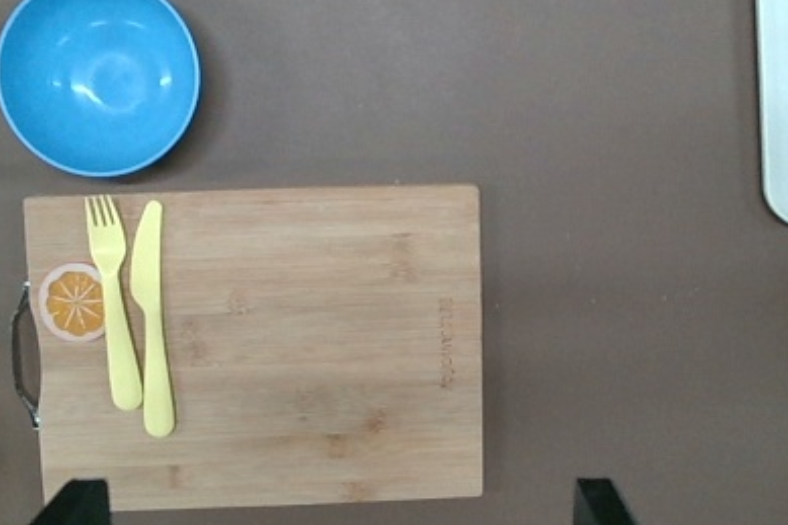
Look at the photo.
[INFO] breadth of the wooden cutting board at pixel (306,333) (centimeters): 32.3
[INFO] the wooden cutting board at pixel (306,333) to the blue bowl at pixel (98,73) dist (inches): 9.4
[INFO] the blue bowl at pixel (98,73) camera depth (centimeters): 55.8
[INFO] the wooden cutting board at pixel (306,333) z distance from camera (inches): 22.7
